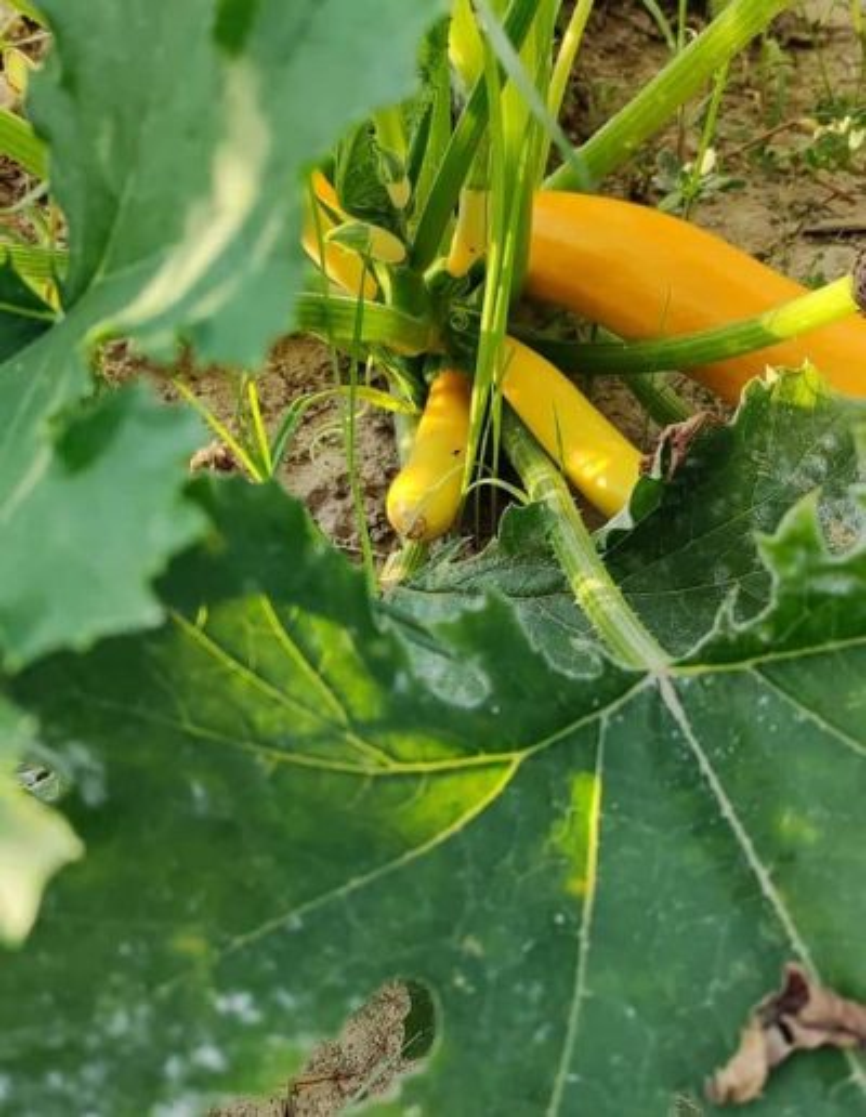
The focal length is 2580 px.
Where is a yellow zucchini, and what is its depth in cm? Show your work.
Position in the image: (570, 429)
Edge pixels: (505, 343), (626, 501)
Span in pixels = √((626 - 505)² + (501 - 343)²) = 199 px
Actual span ≈ 11.5 cm
Depth = focal length × actual span / span in pixels = 2580 × 11.5 / 199 = 149.1 cm
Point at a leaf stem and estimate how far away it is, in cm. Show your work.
Position in the image: (581, 555)
Edge pixels: (503, 414), (646, 669)
Span in pixels = √((646 - 503)² + (669 - 414)²) = 292 px
Actual span ≈ 14.7 cm
Depth = focal length × actual span / span in pixels = 2580 × 14.7 / 292 = 129.9 cm
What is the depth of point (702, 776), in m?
1.129
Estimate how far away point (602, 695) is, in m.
1.130
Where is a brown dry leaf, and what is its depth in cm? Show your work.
Position in the image: (678, 444)
Edge pixels: (646, 472), (711, 412)
Span in pixels = √((711 - 646)² + (472 - 412)²) = 88 px
Actual span ≈ 4.7 cm
Depth = focal length × actual span / span in pixels = 2580 × 4.7 / 88 = 137.8 cm
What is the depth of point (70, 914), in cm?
106.1
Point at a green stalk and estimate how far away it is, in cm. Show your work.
Position in the image: (494, 276)
Edge pixels: (464, 488), (486, 37)
Span in pixels = √((486 - 464)² + (488 - 37)²) = 452 px
Actual span ≈ 24.3 cm
Depth = focal length × actual span / span in pixels = 2580 × 24.3 / 452 = 138.7 cm
